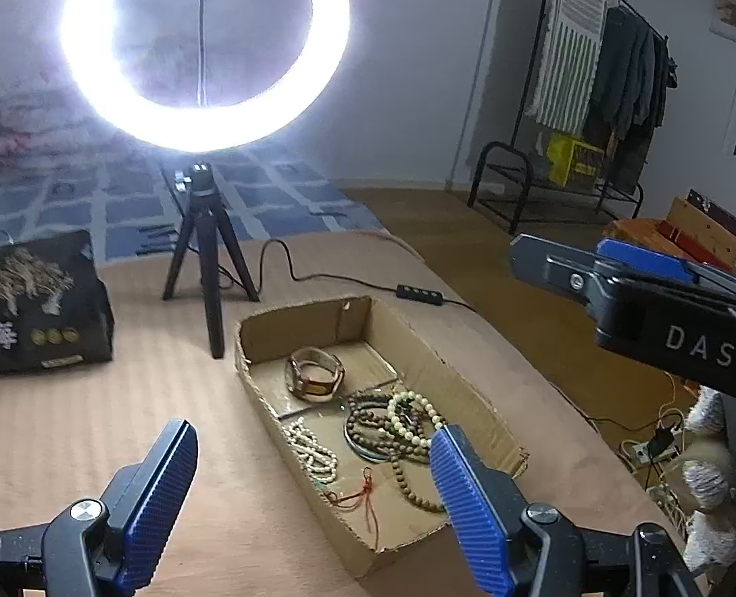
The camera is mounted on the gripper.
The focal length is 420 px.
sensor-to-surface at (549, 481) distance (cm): 36.7
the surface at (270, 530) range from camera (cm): 27.5
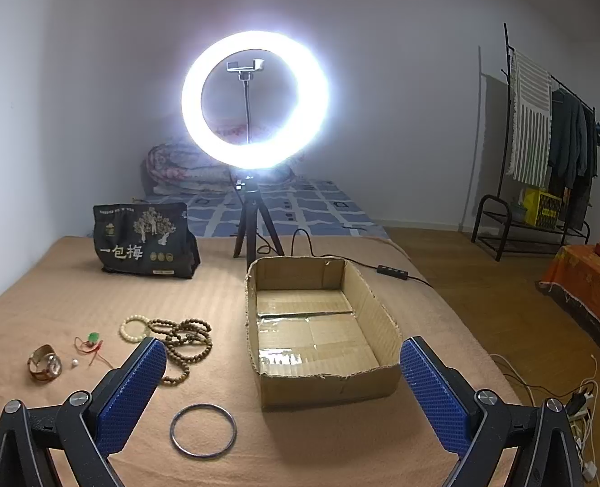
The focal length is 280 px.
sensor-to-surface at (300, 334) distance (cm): 37.6
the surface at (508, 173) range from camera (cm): 143.4
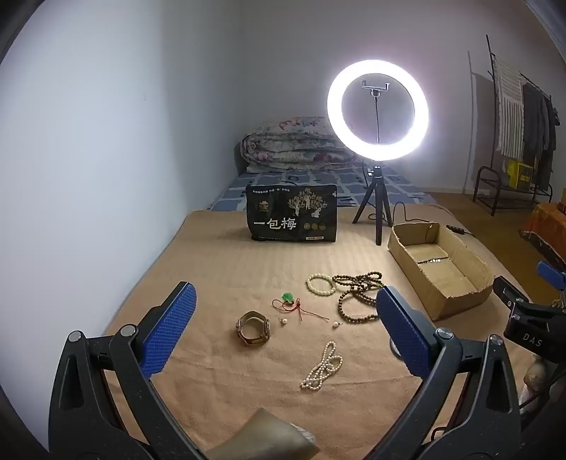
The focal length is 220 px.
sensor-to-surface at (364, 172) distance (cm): 120.4
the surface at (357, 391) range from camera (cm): 21.5
